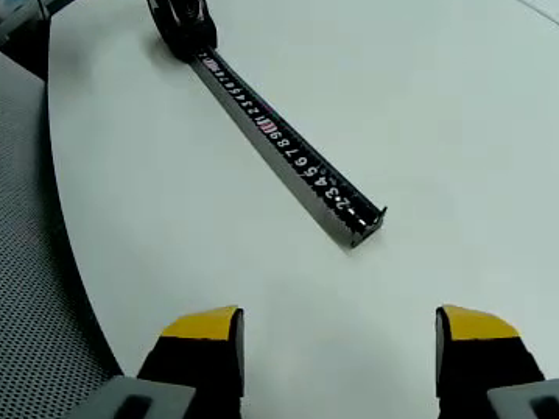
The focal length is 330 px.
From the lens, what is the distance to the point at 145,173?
23.7cm

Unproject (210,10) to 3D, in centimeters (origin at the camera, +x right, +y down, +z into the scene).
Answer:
(-9.2, -22.9, 33.5)

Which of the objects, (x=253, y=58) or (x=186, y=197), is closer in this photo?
(x=186, y=197)

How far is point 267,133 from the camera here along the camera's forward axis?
0.221 metres

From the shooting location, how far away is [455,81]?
0.236 metres

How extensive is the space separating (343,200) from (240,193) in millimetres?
69

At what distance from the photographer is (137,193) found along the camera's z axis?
23.0 centimetres

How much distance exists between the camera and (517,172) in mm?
191

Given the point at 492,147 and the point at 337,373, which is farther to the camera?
the point at 492,147

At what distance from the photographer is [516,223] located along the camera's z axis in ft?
0.577

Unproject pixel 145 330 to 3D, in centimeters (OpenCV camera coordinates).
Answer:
(-8.5, 7.7, 18.4)

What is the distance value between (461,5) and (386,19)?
0.113m

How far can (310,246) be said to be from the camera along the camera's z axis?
0.638 ft

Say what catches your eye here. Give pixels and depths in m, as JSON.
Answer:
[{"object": "blade", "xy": [287, 150], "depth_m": 0.212}, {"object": "case", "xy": [178, 5], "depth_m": 0.247}]

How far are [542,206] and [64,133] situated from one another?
421mm

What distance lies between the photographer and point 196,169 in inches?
9.12

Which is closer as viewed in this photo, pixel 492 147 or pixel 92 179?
pixel 492 147

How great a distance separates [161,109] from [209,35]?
0.284 ft
